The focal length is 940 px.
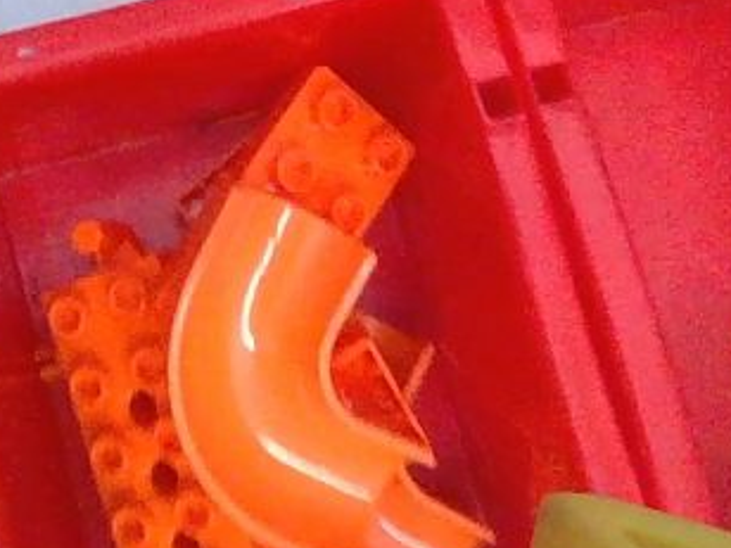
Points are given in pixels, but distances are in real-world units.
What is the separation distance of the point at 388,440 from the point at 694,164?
122mm

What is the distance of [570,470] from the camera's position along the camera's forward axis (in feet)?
0.587

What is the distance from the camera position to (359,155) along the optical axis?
0.660 ft

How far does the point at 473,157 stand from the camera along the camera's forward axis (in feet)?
0.593

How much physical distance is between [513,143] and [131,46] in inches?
2.80

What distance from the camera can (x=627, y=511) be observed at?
0.091 metres

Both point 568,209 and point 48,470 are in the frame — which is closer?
point 568,209

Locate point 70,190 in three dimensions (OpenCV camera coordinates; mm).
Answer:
(-75, -21, 230)

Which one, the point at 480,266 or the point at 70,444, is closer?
the point at 480,266

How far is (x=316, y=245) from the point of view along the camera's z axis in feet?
0.609

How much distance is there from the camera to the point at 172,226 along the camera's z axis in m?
0.235

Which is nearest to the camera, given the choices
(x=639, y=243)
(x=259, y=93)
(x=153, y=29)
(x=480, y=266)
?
(x=153, y=29)

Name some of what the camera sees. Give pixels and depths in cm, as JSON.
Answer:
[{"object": "red tray", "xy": [160, 36], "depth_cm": 16.3}]

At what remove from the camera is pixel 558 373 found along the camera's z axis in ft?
0.566

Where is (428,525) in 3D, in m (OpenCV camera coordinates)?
(0.014, 0.058, 0.226)

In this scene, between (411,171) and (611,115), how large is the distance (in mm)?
67

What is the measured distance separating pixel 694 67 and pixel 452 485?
0.128 metres

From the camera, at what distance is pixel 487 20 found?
17.3cm
